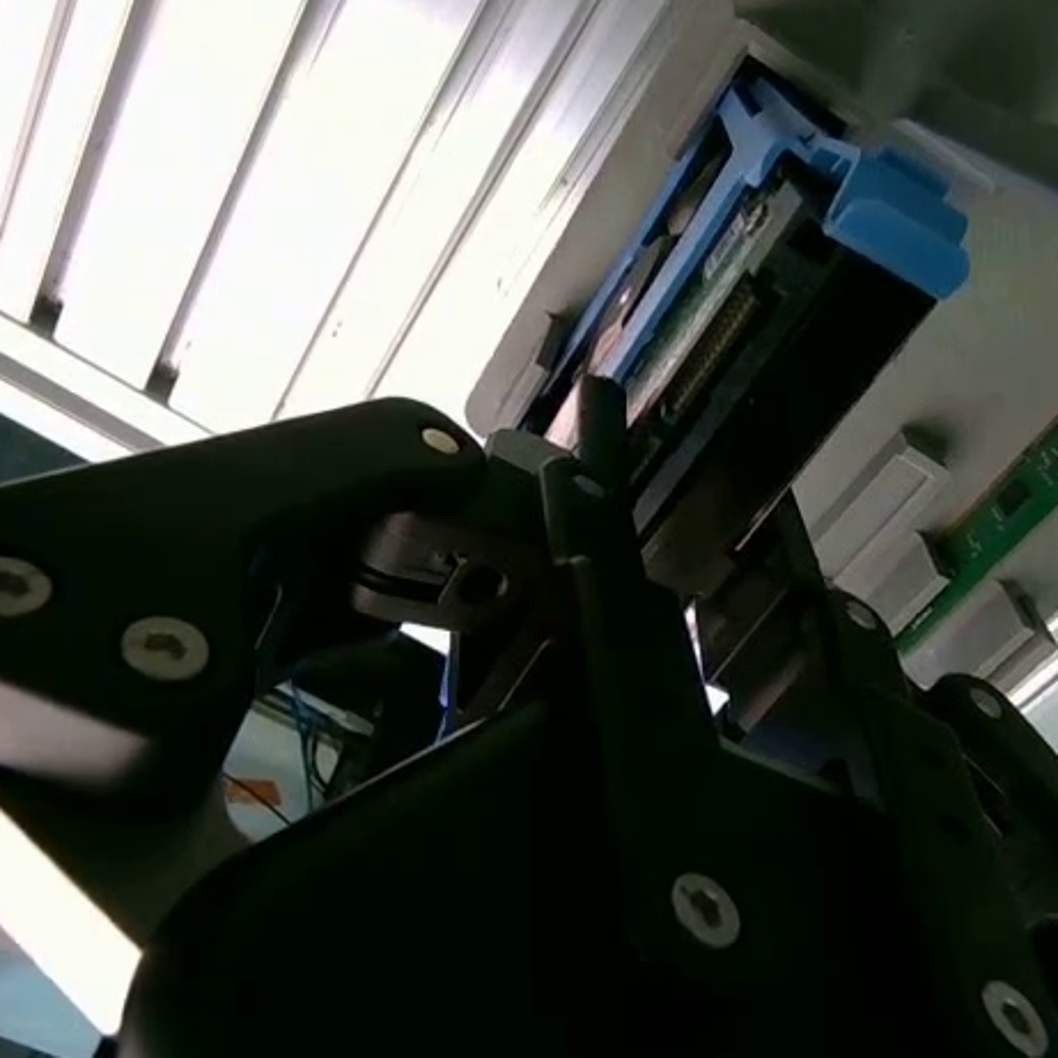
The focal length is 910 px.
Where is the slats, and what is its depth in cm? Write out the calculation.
Location: (216, 196)
Edge pixels: (108, 147), (225, 189)
Apparent size = √((225 − 108)² + (189 − 147)²) = 124 px
Physical size ≈ 3.4 cm
Distance = focal length × physical size / apparent size = 910 × 3.4 / 124 = 25.0 cm
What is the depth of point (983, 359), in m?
0.264
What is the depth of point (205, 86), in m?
0.249
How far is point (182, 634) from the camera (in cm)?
7.3
